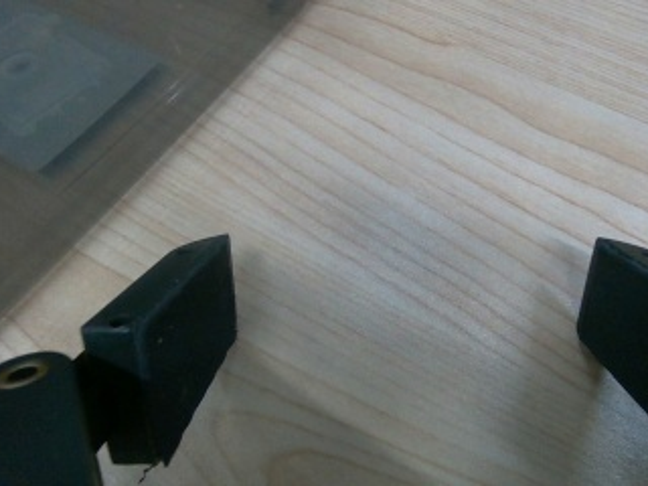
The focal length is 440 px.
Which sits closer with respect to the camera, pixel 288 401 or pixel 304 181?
pixel 288 401

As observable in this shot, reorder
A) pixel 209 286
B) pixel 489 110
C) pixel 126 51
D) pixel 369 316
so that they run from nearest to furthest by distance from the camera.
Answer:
1. pixel 209 286
2. pixel 369 316
3. pixel 489 110
4. pixel 126 51

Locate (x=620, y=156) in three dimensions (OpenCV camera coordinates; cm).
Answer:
(8.3, -2.4, 11.6)

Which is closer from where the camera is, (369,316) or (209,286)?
(209,286)

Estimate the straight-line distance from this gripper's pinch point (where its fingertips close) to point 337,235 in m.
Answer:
0.018

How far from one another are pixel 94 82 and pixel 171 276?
10.3 cm

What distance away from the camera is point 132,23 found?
0.520 ft

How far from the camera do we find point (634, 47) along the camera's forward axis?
0.136 meters

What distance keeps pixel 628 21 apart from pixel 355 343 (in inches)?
5.74

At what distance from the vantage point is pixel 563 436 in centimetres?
8.6

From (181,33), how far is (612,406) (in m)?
0.166

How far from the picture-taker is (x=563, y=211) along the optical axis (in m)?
0.110

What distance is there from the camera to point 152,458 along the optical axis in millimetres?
65

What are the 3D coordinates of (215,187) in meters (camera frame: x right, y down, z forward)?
(-0.029, -0.015, 0.123)

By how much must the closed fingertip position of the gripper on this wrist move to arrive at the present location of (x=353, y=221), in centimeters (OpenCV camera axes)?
(-1.1, -1.2, 0.3)

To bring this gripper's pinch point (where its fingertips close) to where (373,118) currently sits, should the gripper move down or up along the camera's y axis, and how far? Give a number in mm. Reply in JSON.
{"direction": "up", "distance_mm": 43}

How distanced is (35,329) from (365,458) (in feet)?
0.265

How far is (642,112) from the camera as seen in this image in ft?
0.404

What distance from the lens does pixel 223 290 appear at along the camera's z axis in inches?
3.40

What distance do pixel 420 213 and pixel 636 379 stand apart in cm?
6.0

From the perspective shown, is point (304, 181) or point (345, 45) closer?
point (304, 181)

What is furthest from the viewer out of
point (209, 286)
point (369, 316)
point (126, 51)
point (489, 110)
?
point (126, 51)

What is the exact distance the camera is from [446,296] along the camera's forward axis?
0.335 feet

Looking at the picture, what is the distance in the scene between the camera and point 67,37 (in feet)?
0.515

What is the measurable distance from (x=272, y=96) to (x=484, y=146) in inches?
2.59

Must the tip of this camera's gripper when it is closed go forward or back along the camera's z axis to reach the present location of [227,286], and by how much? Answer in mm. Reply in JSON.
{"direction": "back", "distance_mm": 24}

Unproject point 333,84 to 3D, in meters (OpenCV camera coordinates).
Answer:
(0.003, -0.050, 0.138)
